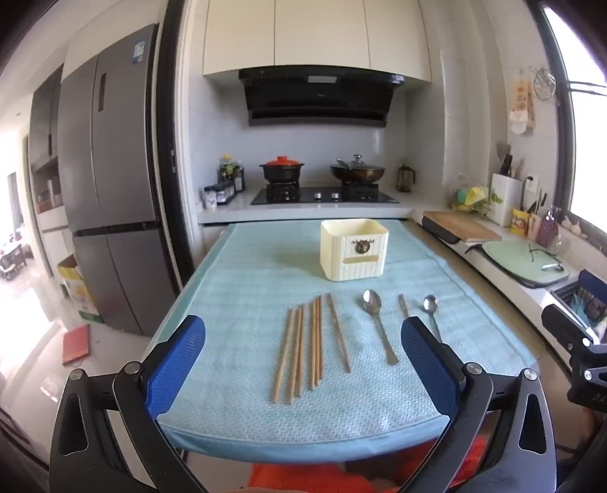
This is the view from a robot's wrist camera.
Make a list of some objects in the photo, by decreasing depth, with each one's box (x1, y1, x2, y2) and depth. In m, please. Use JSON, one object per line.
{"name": "black gas stove", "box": [251, 183, 398, 205], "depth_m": 1.227}
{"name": "black pot", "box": [260, 163, 304, 184], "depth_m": 1.194}
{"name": "black pot", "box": [330, 165, 385, 185], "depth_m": 1.161}
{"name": "black range hood", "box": [239, 65, 404, 127], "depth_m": 1.130}
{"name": "wooden cutting board", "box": [424, 211, 502, 242], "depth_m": 0.757}
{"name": "cream plastic box", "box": [320, 218, 388, 281], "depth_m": 0.559}
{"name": "metal spoon", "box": [362, 290, 399, 364], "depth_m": 0.485}
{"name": "metal spoon", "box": [423, 295, 443, 343], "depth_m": 0.459}

